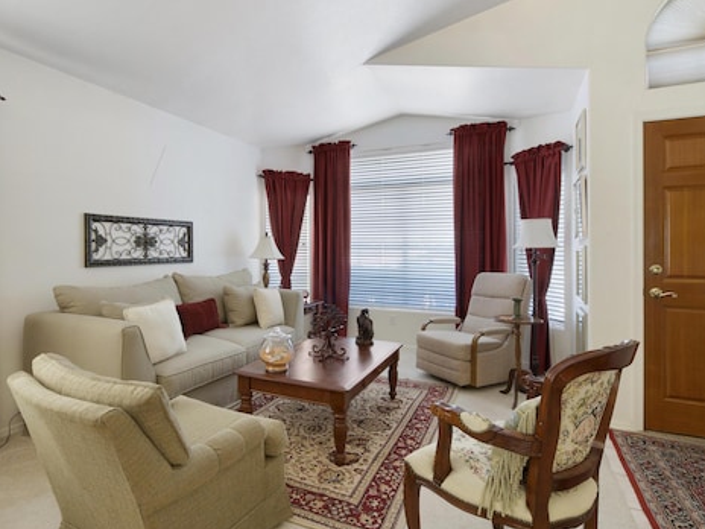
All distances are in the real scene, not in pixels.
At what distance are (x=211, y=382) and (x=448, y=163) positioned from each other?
360 cm

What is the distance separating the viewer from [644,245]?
10.2ft

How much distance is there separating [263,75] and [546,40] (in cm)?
220

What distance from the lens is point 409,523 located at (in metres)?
1.62

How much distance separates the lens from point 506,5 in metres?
3.46

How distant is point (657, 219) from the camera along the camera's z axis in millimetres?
3072

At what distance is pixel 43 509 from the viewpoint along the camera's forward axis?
1958 mm

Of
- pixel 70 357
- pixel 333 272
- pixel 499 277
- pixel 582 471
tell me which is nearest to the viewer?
pixel 582 471

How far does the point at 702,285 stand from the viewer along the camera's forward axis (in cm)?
298

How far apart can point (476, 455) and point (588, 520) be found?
15.9 inches

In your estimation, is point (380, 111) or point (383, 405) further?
point (380, 111)

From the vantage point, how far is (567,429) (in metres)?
1.39

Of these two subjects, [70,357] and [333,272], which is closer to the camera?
[70,357]

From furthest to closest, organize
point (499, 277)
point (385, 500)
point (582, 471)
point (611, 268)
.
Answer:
point (499, 277) → point (611, 268) → point (385, 500) → point (582, 471)

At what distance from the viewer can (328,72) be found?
3.84 m

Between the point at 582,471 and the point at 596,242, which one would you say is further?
the point at 596,242

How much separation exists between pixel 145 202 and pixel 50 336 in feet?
5.26

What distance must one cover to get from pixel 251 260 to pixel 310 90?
7.75ft

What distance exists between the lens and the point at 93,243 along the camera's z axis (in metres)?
3.36

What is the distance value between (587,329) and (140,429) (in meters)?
3.20

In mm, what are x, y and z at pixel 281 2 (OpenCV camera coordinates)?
(-458, -1657, 2751)

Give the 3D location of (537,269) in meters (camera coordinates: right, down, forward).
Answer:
(1.84, 0.06, 4.56)

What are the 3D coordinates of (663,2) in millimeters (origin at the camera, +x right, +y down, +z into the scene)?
(2023, -1721, 3090)
